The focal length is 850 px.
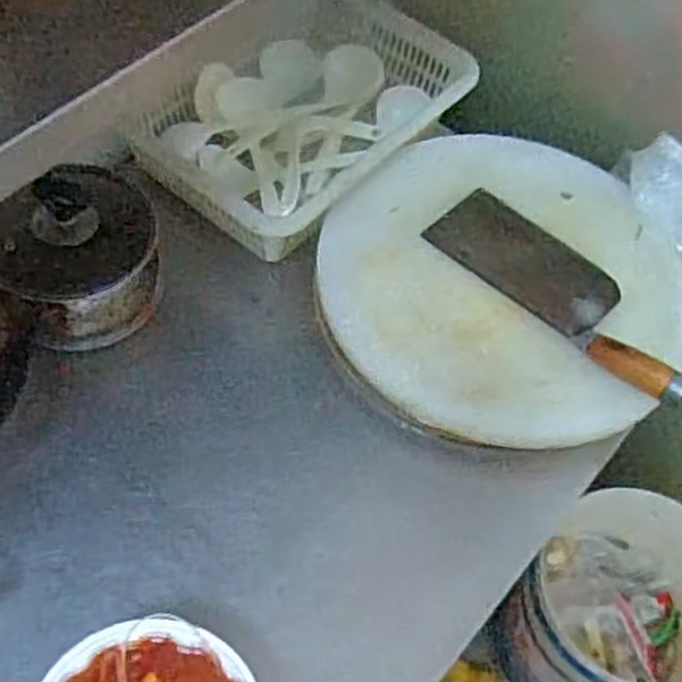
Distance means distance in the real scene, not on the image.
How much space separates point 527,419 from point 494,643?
2.674 feet

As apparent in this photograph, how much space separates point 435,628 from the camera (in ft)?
2.323

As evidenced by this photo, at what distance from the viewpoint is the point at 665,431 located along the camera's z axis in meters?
1.188

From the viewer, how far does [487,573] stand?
73.0cm

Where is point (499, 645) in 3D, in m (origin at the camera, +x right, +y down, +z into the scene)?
(0.272, 0.521, 1.439)

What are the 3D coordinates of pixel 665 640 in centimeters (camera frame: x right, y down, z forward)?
(52.3, 48.4, 136.3)

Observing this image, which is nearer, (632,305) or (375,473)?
(375,473)

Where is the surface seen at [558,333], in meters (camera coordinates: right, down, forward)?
(0.205, -0.007, 0.806)

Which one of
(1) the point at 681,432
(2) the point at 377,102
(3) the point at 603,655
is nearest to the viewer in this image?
(2) the point at 377,102

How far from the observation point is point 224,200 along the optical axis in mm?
805

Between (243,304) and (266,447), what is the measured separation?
6.40 inches

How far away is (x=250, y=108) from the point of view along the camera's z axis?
0.966m

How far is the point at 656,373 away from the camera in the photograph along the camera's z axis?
2.500 feet

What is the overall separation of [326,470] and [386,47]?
527mm

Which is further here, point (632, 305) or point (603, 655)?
point (603, 655)

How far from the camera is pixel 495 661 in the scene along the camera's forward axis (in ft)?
4.712

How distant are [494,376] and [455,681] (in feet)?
2.832

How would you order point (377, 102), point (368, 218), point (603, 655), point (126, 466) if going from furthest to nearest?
point (603, 655)
point (377, 102)
point (368, 218)
point (126, 466)

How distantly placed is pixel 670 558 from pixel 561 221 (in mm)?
712

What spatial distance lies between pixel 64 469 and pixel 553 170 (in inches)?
23.01

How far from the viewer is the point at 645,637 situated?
4.425 ft

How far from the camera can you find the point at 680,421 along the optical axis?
1.173m
